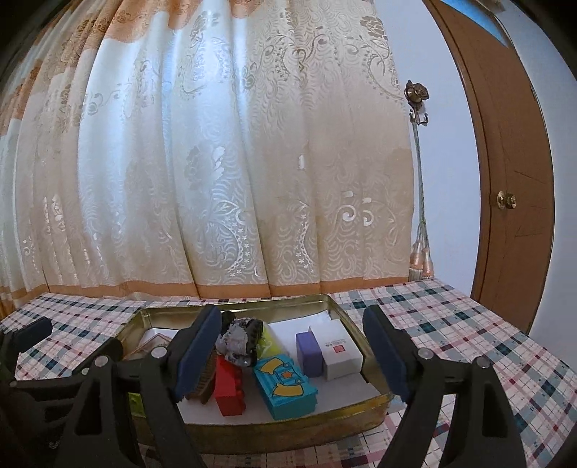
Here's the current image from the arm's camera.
From the viewpoint of this photo, the purple block at pixel 308,347 is 20.9 cm away.
The scene depth at the white box at pixel 341,349 is 21.8 cm.
The range from the camera to point 312,395 is 15.7 cm.
The distance separating the plaid tablecloth at pixel 469,324 and the gold metal tin at pixel 289,430 is roughly 32.0 cm.
The depth gap between the red block at pixel 229,387 and the farther plaid tablecloth at pixel 469,324 is 9.1 cm.
From where the picture was taken, point 331,234 is about 39.8 cm away.
The teal block at pixel 285,387 lies at roughly 16.4 cm from the camera.
In this image, point 448,256 is behind the gold metal tin at pixel 289,430 by roughly 38.5 cm.
